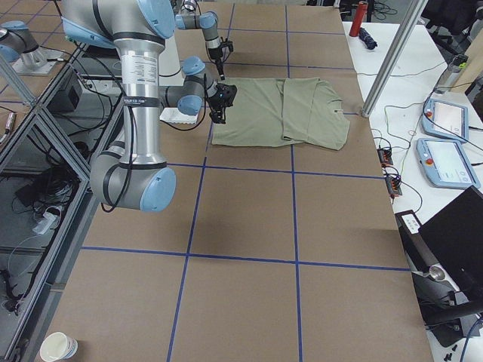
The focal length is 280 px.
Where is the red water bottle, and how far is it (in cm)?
(359, 18), 197.2 cm
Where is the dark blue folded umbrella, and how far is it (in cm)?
(365, 37), 201.6 cm
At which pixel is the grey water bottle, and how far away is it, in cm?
(457, 65), 157.9 cm
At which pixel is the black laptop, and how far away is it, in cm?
(454, 234), 87.2 cm
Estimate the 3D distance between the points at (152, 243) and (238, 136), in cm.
63.2
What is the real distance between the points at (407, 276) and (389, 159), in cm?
60.6
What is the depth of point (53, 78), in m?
1.659
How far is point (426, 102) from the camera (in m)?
1.622
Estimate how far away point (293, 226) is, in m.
1.087
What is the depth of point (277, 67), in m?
1.690
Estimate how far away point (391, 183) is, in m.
1.286
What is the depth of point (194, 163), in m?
1.264
